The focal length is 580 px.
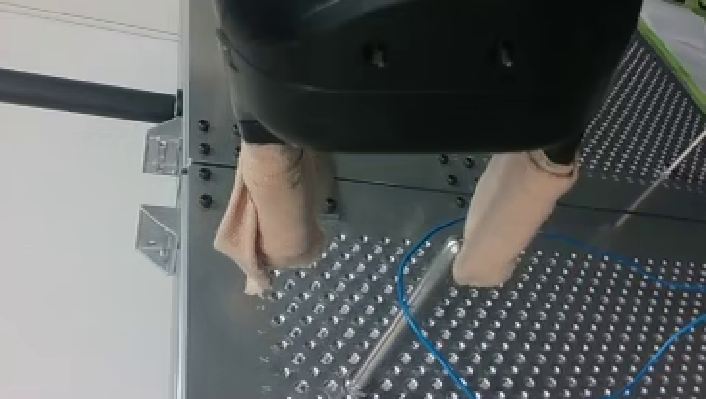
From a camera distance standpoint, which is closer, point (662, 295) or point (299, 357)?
point (299, 357)

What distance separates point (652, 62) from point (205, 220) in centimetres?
86.3

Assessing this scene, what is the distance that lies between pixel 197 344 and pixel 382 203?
0.22 meters

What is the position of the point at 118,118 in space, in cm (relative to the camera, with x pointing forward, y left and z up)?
(54.1, 21.4, 7.4)

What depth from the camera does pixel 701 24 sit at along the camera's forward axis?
1.27 m

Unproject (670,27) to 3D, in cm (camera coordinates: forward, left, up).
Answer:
(116.4, -63.0, 34.1)

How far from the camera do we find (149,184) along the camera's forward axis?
470mm

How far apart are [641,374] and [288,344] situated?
11.41 inches

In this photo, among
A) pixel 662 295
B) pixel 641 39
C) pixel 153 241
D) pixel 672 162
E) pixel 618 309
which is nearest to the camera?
pixel 153 241

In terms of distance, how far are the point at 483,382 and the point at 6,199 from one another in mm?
365

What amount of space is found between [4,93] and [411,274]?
0.39 meters

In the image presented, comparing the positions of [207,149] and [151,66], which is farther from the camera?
[151,66]

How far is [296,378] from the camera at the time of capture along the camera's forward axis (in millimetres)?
385

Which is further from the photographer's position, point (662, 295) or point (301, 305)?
point (662, 295)

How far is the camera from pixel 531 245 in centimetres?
55.8

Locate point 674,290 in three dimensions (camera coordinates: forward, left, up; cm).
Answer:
(58.6, -32.3, -9.1)

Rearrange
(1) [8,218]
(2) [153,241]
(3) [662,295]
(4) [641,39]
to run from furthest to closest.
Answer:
1. (4) [641,39]
2. (3) [662,295]
3. (2) [153,241]
4. (1) [8,218]

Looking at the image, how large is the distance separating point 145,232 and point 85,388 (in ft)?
0.49

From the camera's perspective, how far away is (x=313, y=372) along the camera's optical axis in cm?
39.7

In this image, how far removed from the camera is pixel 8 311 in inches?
14.04

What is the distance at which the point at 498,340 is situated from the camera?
466mm

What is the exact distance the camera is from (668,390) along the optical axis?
1.601 feet

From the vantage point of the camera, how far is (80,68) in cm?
61.0
